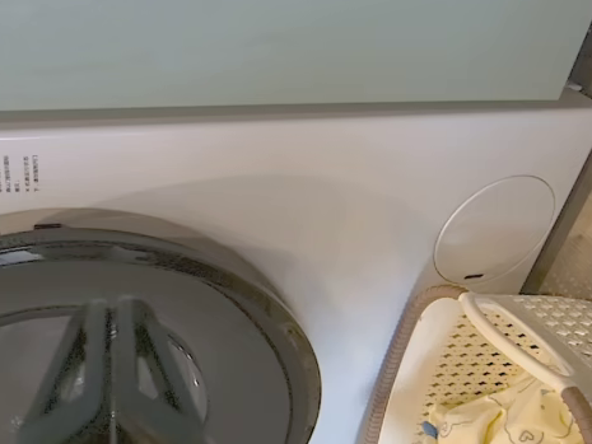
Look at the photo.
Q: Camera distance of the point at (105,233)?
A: Approx. 409 millimeters.
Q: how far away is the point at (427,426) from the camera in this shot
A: Approx. 629 millimeters.
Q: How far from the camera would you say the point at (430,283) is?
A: Approx. 596 millimeters.
